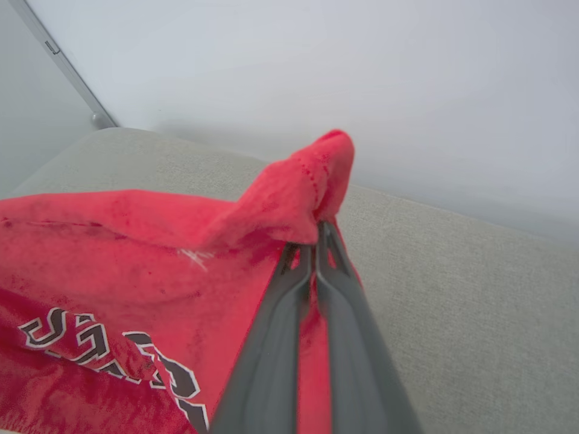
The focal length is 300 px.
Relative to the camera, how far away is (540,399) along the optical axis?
0.26 metres

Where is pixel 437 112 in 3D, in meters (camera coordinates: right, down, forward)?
(0.238, -0.170, 0.458)

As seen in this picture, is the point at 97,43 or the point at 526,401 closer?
the point at 526,401

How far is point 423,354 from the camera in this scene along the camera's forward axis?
295 mm

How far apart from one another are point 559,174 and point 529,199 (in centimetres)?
6.9

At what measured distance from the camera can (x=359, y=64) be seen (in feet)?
1.51

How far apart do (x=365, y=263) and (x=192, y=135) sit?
2.181ft

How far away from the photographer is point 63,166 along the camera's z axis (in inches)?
23.56

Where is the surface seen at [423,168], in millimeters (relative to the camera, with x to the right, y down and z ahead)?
(258, -94, 552)

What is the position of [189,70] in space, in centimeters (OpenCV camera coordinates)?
(-21.8, -32.1, 65.1)

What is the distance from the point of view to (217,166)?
53.6cm

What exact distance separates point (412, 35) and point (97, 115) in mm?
970

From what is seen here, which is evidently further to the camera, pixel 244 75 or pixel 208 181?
pixel 244 75

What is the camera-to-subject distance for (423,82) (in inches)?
17.09

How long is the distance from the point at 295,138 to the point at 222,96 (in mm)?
189

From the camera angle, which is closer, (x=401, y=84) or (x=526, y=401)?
(x=526, y=401)

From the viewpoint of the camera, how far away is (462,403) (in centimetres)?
26.6

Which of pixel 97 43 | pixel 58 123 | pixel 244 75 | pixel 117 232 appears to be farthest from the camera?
pixel 58 123

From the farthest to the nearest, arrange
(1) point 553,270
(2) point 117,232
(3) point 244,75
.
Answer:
(3) point 244,75 → (1) point 553,270 → (2) point 117,232

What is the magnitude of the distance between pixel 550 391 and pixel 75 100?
3.981ft

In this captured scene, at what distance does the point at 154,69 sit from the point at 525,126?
762mm

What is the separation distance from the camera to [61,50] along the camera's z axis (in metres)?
0.82

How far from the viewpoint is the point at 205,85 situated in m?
0.67
